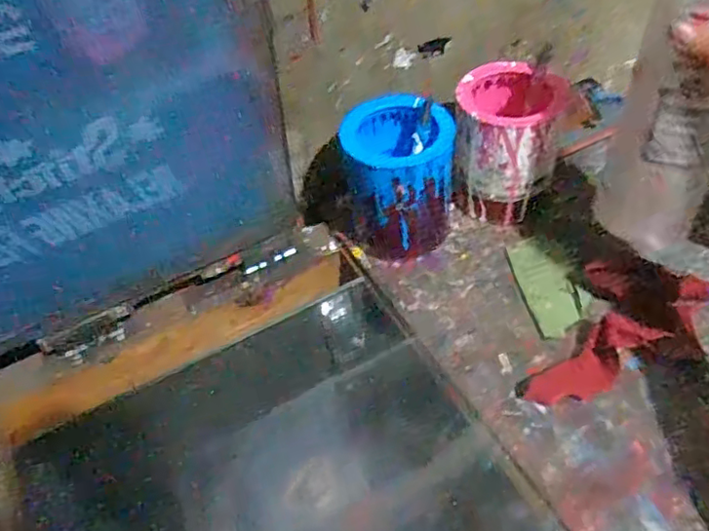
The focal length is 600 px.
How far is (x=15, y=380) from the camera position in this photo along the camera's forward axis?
602 mm

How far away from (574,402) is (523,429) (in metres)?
0.05

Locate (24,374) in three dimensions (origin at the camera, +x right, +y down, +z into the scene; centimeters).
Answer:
(-33.6, 11.1, 60.8)

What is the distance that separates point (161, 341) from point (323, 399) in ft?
0.68

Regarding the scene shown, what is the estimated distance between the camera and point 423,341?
581mm

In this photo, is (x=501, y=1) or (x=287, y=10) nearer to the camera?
(x=287, y=10)

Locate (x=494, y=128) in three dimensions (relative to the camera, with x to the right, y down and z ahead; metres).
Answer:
(0.136, -0.133, 0.580)

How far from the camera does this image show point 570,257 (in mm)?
619

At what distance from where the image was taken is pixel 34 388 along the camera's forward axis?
0.61 m

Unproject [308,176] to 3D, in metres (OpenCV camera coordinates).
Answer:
(-0.053, -0.104, 0.698)

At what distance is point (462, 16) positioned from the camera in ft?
2.17

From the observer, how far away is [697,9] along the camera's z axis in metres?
0.41

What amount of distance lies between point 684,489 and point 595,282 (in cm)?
20.0

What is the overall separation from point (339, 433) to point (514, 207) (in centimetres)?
30.5

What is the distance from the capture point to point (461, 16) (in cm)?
66.1

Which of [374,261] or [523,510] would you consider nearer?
[523,510]

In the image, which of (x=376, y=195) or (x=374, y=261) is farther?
(x=374, y=261)

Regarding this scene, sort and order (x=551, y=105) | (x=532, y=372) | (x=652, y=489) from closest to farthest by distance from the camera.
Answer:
(x=652, y=489)
(x=532, y=372)
(x=551, y=105)

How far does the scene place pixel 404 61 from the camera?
0.67 meters

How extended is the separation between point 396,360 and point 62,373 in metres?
0.35

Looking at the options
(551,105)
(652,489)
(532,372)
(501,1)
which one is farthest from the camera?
(501,1)

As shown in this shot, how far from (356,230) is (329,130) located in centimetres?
11.8

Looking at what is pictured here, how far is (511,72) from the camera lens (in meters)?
0.63
